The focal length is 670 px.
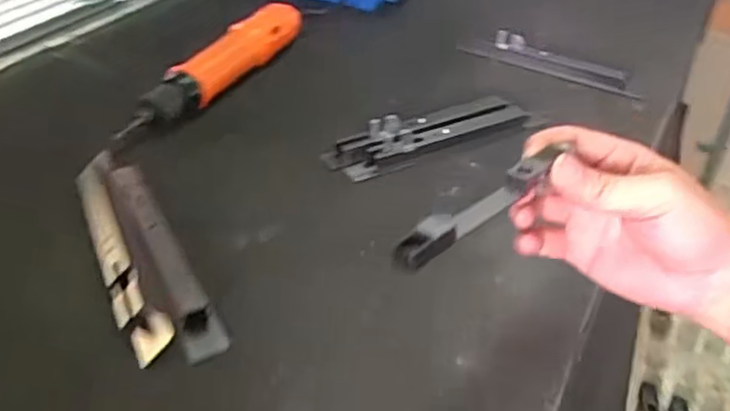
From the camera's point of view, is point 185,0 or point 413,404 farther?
point 185,0

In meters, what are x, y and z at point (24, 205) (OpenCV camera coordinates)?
(-0.270, 0.000, 0.532)

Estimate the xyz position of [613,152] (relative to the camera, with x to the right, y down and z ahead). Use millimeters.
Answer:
(149, -32, 401)

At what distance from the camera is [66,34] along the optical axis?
0.736 metres

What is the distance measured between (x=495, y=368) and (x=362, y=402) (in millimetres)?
85

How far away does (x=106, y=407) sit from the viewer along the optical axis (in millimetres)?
388

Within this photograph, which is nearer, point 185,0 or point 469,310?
point 469,310

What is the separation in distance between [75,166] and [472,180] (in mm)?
338

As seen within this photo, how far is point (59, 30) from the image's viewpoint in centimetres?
74.0

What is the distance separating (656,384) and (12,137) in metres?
0.976

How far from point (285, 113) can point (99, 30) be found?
10.60 inches

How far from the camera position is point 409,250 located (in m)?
0.315

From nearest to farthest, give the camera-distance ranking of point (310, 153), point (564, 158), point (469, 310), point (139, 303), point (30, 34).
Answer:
1. point (564, 158)
2. point (139, 303)
3. point (469, 310)
4. point (310, 153)
5. point (30, 34)

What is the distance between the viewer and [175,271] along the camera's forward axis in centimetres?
45.4

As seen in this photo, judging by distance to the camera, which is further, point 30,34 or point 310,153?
point 30,34

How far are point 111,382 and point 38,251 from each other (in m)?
0.152

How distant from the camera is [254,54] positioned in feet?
2.194

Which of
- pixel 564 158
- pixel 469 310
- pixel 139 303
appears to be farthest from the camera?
pixel 469 310

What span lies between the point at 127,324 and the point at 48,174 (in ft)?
0.701

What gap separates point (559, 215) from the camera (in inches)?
16.89

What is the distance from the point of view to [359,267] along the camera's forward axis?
493mm

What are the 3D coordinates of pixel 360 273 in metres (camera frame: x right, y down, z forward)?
(-0.003, 0.050, 0.488)

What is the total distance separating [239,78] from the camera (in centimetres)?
65.4
